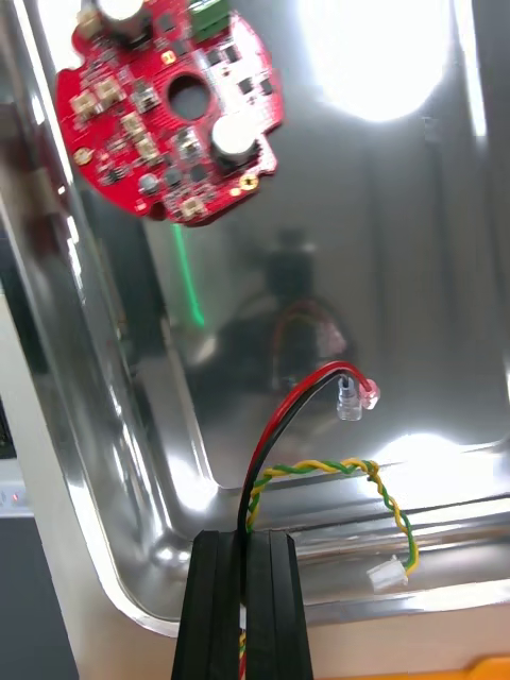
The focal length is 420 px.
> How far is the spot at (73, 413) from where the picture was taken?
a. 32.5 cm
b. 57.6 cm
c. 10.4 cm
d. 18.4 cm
d. 18.4 cm
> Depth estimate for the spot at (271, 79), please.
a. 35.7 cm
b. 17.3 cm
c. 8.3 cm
b. 17.3 cm
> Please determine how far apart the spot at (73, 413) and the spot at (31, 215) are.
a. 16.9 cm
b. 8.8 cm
b. 8.8 cm
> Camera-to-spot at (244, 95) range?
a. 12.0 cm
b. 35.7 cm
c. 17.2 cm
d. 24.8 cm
c. 17.2 cm
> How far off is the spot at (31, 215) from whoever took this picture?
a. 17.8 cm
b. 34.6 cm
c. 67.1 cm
a. 17.8 cm
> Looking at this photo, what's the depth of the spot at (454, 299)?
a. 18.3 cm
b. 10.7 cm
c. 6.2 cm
a. 18.3 cm
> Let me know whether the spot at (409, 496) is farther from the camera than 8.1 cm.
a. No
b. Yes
b. Yes
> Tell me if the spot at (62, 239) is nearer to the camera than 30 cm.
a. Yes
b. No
a. Yes
